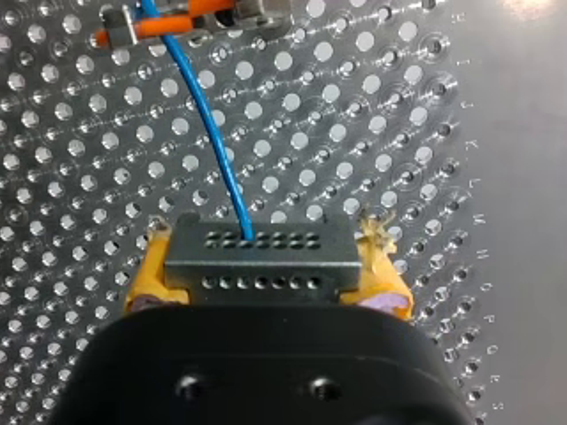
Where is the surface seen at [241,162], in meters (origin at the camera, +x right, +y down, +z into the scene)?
(-0.023, -0.027, 0.289)

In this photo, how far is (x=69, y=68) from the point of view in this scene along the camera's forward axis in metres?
0.277

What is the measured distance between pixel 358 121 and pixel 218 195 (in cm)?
8.6

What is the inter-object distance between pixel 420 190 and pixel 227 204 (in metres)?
0.110

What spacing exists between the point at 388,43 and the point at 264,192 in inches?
3.95

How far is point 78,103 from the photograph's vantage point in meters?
0.282

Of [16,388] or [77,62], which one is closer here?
[77,62]

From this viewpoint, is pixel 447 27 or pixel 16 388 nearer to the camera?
pixel 447 27

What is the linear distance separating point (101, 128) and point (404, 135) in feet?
0.539

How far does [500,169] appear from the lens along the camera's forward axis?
29.8 cm

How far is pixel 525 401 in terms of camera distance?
347 mm

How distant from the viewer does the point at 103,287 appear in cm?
31.8

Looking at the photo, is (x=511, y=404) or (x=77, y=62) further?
(x=511, y=404)

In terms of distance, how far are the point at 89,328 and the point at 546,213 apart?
0.279 m

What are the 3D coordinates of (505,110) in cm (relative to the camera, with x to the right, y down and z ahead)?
(11.7, -5.3, 28.8)

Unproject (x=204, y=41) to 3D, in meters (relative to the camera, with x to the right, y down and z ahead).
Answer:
(-0.040, -0.087, 0.272)

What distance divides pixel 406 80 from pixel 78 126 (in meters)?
0.177

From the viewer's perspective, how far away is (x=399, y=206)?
0.311 metres

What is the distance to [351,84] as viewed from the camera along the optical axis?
0.282m

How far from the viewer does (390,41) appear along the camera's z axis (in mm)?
280

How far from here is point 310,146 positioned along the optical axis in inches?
11.27
